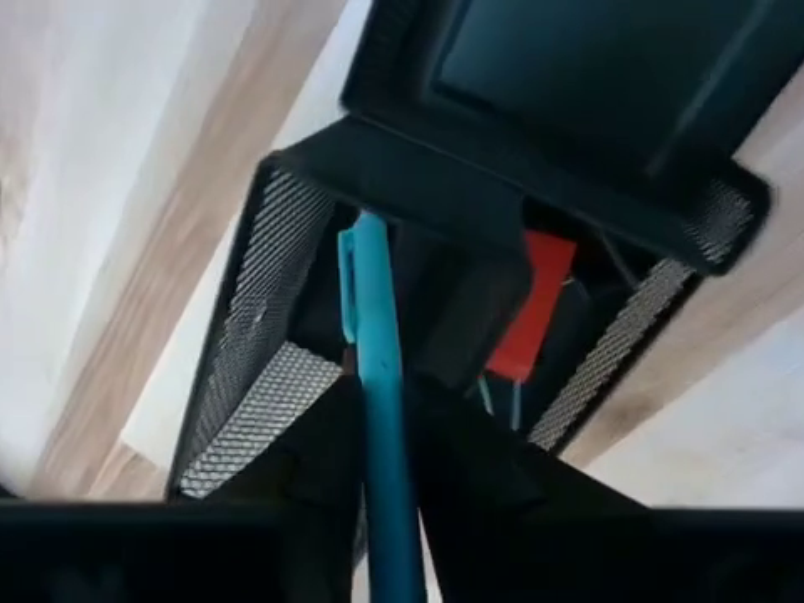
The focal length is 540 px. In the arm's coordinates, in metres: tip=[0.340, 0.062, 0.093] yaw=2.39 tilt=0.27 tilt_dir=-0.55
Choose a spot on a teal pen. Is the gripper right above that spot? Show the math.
Teal pen: at (369, 319)
Where the gripper would land: (388, 401)
Gap right in the image ~ -0.004 m
Gap up in the image ~ 0.020 m
Image right, in the arm's axes = (cos(yaw), sin(yaw)) = (cos(2.39), sin(2.39)) = (-0.731, 0.683)
Image up, in the arm's axes = (-sin(yaw), cos(yaw)) = (-0.683, -0.731)
Move = gap right * image right + gap up * image up = -0.004 * (-0.731, 0.683) + 0.020 * (-0.683, -0.731) = (-0.011, -0.017) m
Target = tip + move = (0.340, 0.062) + (-0.011, -0.017) = (0.329, 0.045) m
Length of the move = sqrt((-0.011)**2 + (-0.017)**2) = 0.02025 m
Lined up (within 0.02 m)? 0.02025 >= 0.02, so no
